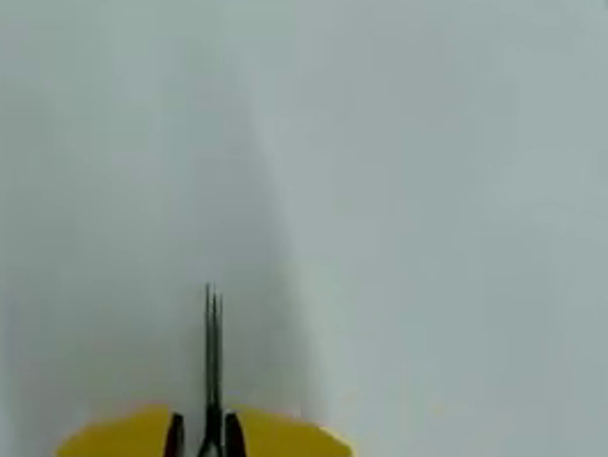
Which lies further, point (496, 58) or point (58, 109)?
point (496, 58)

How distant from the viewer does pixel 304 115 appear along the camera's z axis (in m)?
0.151

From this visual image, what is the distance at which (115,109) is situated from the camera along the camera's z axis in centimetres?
13.7

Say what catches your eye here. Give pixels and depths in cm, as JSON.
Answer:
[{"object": "cotter pin", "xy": [212, 357], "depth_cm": 12.7}]

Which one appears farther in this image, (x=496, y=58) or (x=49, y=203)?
(x=496, y=58)

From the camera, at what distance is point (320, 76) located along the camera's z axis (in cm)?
15.6

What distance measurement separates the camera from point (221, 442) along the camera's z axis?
0.120 meters

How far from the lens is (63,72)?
0.135 meters

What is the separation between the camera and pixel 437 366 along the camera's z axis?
0.143 m

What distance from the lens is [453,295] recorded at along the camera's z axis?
0.490ft

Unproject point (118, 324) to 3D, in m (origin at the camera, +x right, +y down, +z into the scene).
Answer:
(-0.049, 0.027, 0.123)

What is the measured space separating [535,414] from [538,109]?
113 mm

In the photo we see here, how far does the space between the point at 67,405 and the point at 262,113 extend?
10.3 cm

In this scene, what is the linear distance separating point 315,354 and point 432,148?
0.254 feet

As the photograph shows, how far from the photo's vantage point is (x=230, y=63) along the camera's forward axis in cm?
15.0

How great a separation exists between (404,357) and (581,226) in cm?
9.3

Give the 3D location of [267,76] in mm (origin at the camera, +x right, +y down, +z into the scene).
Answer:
(-11, -48, 152)

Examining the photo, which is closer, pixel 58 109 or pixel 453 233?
pixel 58 109
